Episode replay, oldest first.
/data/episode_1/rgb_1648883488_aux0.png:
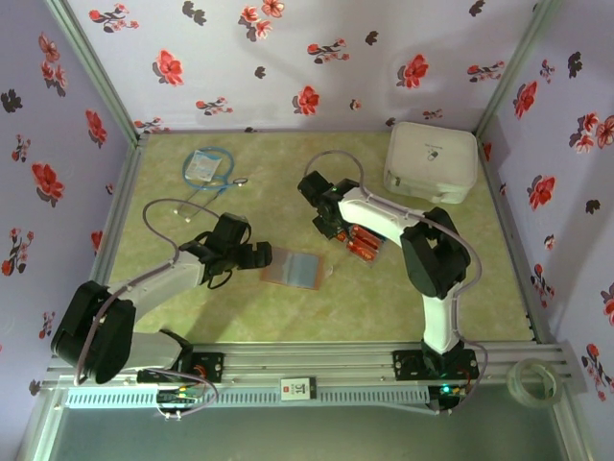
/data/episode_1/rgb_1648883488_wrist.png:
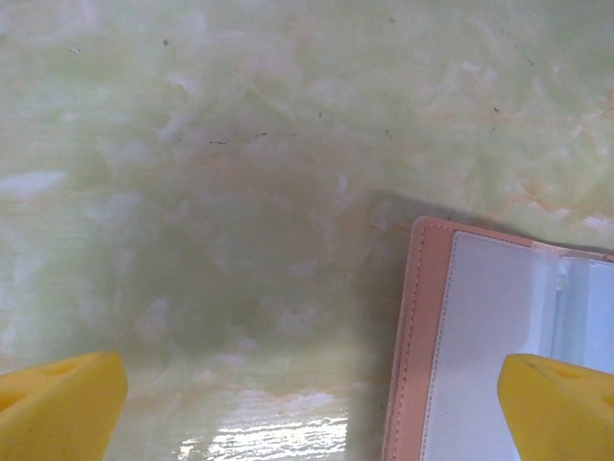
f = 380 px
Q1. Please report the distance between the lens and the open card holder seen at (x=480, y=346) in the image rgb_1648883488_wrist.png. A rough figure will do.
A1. 15 cm

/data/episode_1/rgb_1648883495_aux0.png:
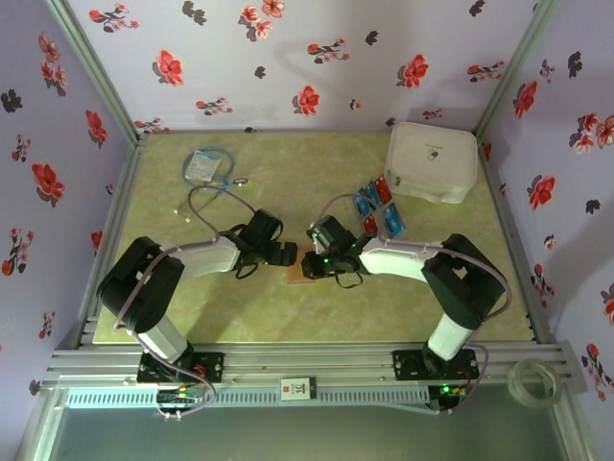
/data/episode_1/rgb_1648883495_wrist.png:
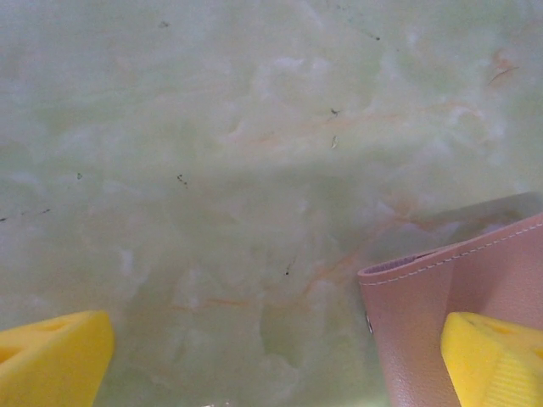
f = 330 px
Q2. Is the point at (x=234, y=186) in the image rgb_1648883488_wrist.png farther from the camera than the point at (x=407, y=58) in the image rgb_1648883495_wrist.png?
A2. yep

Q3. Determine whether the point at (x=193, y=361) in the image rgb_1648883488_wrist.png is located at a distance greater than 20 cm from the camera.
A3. nope

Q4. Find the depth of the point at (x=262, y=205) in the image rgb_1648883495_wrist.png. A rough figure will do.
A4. 10 cm

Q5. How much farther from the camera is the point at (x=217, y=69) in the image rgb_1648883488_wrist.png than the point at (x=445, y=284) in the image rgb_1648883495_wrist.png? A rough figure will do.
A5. 4 cm

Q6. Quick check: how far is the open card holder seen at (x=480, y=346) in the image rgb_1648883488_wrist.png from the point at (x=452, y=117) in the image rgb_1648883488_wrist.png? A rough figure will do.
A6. 9 cm

